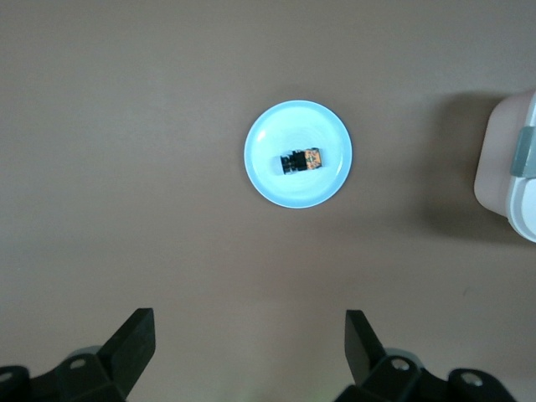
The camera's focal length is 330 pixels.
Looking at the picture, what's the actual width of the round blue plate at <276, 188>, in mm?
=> approx. 188 mm
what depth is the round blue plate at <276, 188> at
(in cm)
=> approx. 58.6 cm
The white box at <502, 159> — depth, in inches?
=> approx. 18.9 in
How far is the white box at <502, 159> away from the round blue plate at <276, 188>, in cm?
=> approx. 35.4 cm
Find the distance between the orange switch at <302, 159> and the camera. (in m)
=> approx. 0.551 m
